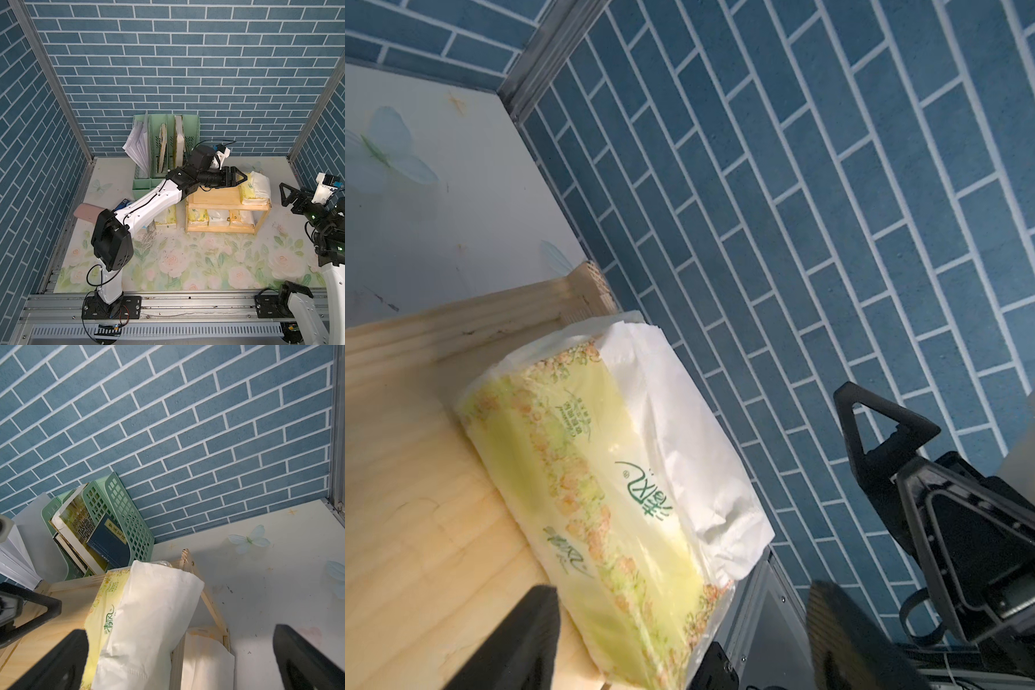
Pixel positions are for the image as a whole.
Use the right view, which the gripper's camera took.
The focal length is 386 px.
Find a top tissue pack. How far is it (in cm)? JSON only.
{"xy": [597, 477], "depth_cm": 13.4}
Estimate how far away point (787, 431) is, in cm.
59.8
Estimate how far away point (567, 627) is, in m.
0.159
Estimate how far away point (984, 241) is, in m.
0.414
